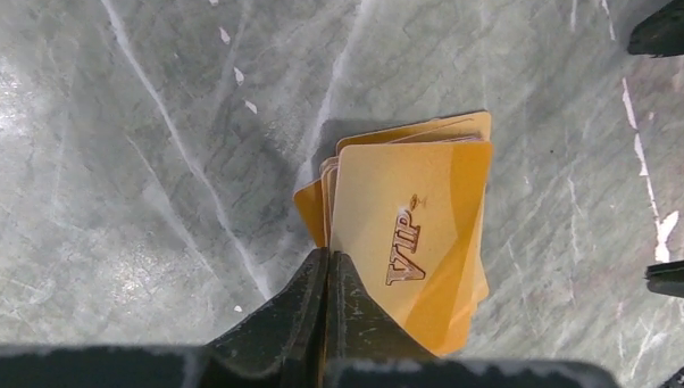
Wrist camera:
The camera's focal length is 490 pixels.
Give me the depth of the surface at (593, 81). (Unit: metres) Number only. 0.171
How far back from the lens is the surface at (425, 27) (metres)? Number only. 0.141
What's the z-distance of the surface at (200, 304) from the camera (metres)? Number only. 0.155
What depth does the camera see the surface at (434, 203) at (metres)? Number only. 0.158
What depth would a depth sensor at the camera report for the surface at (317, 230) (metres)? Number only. 0.157
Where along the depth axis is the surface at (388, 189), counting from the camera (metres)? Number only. 0.150
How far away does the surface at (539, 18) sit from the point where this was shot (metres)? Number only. 0.153
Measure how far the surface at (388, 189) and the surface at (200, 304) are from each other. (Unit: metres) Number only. 0.069
